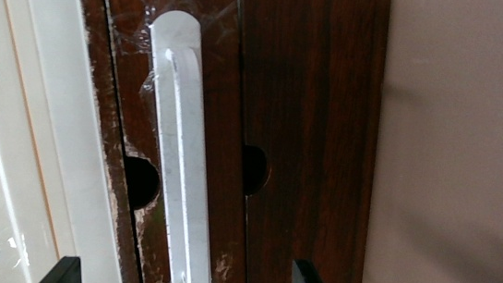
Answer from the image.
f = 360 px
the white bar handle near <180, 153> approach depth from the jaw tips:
51 mm
